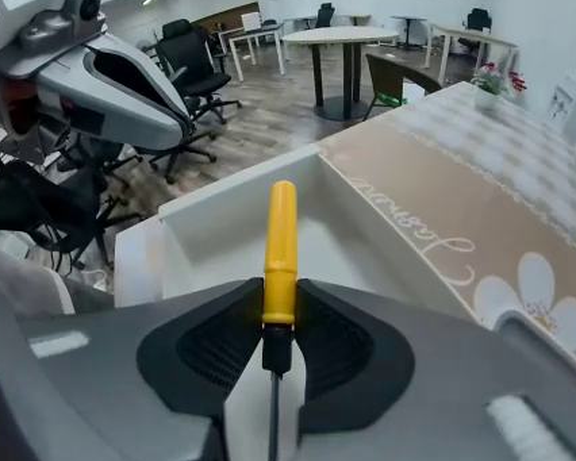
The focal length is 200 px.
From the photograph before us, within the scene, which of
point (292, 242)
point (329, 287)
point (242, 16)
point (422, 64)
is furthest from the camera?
point (422, 64)

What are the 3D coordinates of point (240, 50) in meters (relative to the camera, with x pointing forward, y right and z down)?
(4.272, -1.389, -5.033)

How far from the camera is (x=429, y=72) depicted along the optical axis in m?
2.16

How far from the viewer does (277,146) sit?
5.199 feet

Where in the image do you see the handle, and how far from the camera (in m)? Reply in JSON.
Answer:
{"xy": [279, 238], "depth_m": 0.122}

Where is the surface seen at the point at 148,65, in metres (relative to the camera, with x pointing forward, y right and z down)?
(0.105, -0.111, -0.122)

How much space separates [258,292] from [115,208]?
2082 millimetres

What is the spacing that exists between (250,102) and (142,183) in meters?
1.59

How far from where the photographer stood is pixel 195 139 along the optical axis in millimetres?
1723

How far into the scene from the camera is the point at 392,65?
2.681ft

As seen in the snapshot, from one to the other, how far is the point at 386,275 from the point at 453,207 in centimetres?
14.0

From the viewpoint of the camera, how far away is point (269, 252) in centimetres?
12.1

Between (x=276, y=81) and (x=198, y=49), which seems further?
(x=276, y=81)

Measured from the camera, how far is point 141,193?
1539mm

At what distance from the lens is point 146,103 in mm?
99

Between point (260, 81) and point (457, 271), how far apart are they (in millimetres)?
3395

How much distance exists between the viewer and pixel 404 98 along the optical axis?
1041 mm

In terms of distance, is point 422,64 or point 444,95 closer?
point 444,95
